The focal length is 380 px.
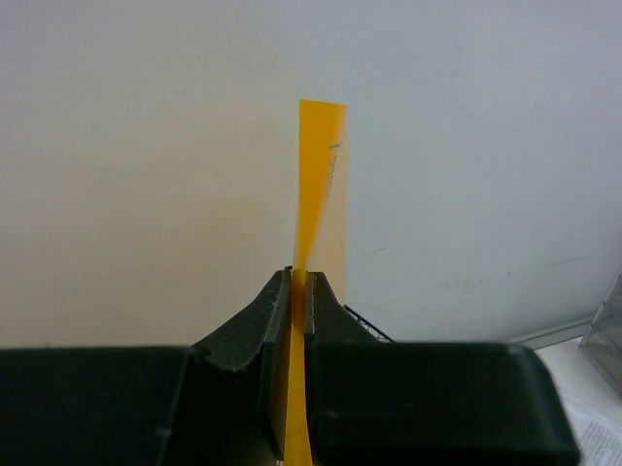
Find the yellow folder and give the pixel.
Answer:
[317, 184]

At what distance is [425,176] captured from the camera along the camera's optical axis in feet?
1.716

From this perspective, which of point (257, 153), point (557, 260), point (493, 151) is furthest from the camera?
point (557, 260)

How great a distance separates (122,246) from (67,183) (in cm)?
7.7

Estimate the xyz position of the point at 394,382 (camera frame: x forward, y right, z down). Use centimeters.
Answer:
(3.2, 0.7, 1.2)

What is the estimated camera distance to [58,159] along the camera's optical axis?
32.2 cm

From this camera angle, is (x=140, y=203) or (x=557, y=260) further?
(x=557, y=260)

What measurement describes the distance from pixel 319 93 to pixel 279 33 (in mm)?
71

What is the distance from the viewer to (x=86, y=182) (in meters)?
0.338

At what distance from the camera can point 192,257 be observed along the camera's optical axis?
0.414 m

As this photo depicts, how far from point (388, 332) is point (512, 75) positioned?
42.3cm

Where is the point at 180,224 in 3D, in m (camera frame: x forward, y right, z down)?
(0.393, -0.138, -0.014)

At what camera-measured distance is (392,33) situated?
41.6 cm

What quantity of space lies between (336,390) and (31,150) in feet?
1.227

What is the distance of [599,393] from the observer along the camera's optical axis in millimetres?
642

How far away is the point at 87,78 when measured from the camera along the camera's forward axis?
0.309 m

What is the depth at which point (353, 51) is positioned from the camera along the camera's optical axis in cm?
40.5

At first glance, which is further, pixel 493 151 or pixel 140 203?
pixel 493 151
